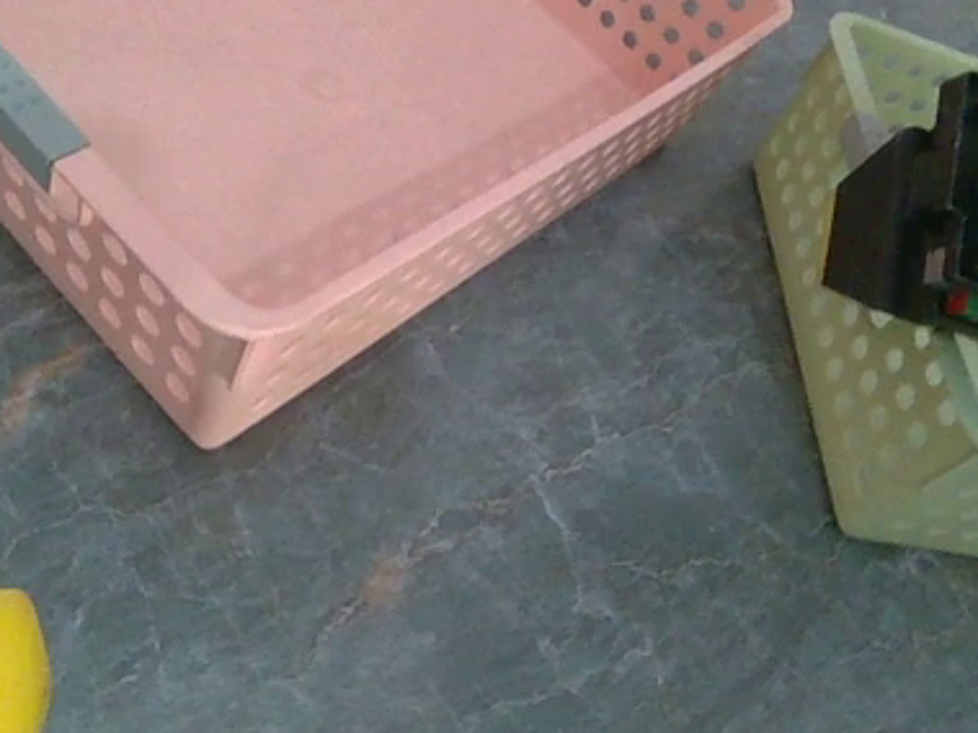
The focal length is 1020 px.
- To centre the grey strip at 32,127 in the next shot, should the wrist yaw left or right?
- Left
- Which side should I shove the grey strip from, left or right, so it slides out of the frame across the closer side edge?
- Right
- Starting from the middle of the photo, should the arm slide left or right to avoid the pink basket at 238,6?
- Right
